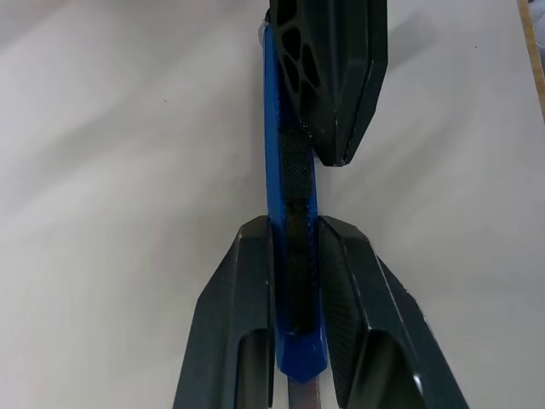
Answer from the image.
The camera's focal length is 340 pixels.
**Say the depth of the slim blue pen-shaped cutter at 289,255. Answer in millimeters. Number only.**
92

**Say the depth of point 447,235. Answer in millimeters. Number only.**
103

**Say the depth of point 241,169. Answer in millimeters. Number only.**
108

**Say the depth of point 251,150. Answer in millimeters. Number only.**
110

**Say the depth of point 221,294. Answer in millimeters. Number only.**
66

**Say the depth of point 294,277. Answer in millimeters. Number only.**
91

